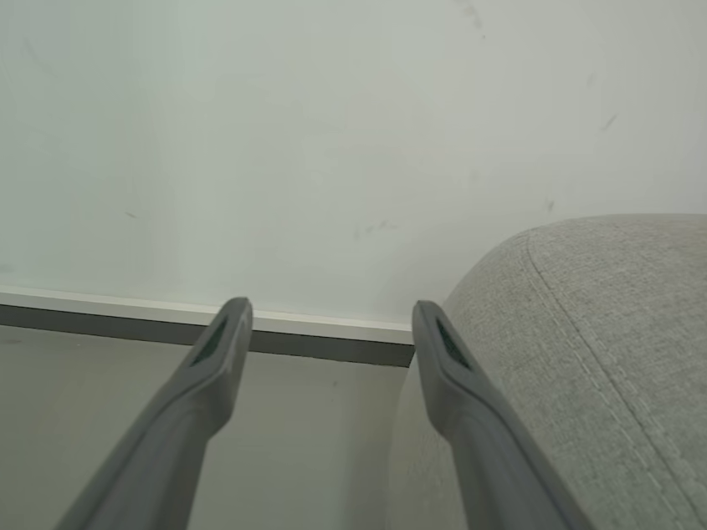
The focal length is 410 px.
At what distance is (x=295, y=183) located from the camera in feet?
1.510

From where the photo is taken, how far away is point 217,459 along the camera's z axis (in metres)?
0.420

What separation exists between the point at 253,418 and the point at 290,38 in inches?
16.16

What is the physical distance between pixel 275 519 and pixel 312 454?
0.081 meters

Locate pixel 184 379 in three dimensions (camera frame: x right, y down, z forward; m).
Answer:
(-0.034, 0.023, 0.079)

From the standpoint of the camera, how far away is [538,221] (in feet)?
1.546

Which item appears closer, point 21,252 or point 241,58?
point 241,58

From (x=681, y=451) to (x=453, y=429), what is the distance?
0.239 feet

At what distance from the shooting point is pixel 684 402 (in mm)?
113

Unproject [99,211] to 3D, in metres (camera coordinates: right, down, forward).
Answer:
(-0.312, -0.067, 0.485)

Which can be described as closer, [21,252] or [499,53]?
[499,53]

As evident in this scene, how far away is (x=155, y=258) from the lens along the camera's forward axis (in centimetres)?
51.6

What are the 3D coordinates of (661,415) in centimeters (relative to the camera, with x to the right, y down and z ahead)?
(8.7, 4.3, 11.4)

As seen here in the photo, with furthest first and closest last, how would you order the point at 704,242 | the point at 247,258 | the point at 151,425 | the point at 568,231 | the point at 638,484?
the point at 247,258
the point at 568,231
the point at 704,242
the point at 638,484
the point at 151,425

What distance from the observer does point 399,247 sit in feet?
1.626

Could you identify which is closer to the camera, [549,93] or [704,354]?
[704,354]

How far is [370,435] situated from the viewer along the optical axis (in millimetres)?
475

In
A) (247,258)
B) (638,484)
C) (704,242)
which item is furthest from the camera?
(247,258)

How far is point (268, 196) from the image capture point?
1.540ft

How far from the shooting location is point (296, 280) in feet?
1.717

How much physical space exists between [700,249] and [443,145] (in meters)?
0.292

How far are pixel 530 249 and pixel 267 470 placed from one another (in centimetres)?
35.5

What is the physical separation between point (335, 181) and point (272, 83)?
0.118m
